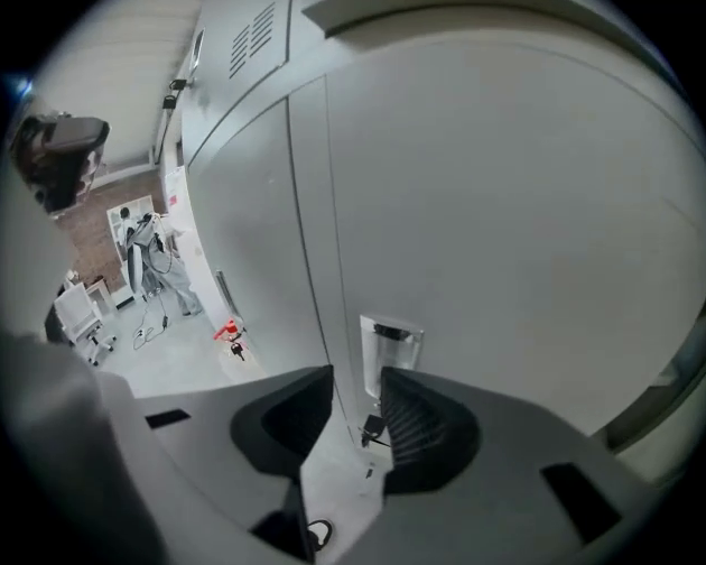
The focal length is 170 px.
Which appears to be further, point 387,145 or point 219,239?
point 219,239

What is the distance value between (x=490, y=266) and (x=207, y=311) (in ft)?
5.234

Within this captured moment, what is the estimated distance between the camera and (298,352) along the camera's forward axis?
19.2 cm

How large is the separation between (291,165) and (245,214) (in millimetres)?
76

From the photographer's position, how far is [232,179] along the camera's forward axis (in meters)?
0.124

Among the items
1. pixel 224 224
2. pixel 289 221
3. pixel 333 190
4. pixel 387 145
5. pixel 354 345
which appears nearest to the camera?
pixel 387 145

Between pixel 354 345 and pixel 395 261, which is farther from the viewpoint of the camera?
pixel 354 345

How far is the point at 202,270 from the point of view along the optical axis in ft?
3.201

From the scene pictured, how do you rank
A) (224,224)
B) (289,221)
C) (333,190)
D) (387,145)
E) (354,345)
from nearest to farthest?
(387,145)
(333,190)
(289,221)
(354,345)
(224,224)

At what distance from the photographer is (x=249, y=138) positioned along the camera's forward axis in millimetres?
93

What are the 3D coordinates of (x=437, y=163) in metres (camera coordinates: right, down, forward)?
(0.034, -0.048, 0.055)

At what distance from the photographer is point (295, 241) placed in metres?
0.114

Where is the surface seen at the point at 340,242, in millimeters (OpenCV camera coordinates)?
(-7, -23, 95)

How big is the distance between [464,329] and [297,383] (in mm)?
88

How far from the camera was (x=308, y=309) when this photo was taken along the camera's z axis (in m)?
0.141

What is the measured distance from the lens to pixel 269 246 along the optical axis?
0.132 metres

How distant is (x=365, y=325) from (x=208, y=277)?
55.39 inches

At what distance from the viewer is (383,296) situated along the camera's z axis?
9.6 cm

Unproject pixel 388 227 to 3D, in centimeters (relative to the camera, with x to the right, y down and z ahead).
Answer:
(1.7, -2.7, 7.7)

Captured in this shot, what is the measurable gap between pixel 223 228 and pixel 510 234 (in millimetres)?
251

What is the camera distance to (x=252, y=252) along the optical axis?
0.152 m

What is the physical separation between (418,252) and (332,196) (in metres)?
0.054

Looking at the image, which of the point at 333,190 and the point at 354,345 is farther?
the point at 354,345
